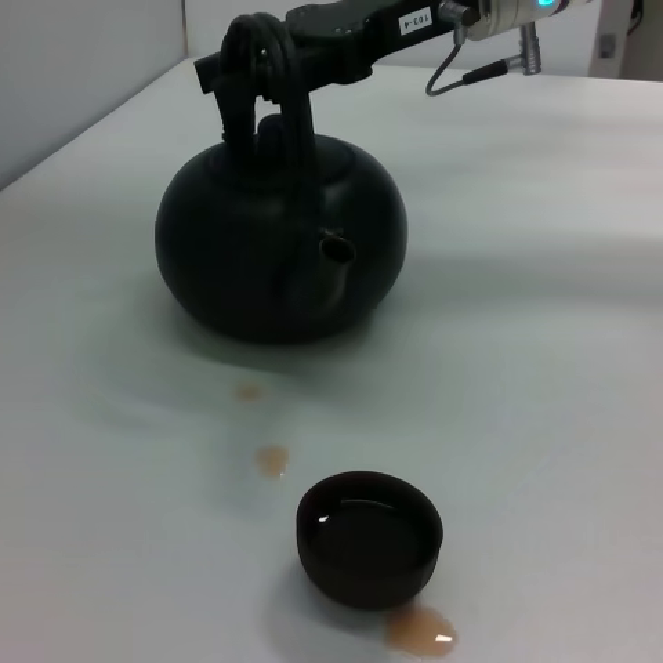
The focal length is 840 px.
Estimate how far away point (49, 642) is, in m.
0.305
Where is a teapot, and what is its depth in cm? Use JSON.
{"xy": [276, 256], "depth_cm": 40.4}
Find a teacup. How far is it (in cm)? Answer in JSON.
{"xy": [370, 536], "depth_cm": 32.0}
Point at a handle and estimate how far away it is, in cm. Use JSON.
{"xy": [303, 138], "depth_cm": 39.1}
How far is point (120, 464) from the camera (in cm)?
38.0
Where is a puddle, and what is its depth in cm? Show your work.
Pixel: (420, 633)
Edges: (387, 629), (455, 629)
Apparent size = 455 - 387 = 68 px
Real size ≈ 2.4 cm
Distance = focal length · real size / apparent size = 840 · 2.4 / 68 = 29.6 cm
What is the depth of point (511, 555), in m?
0.325
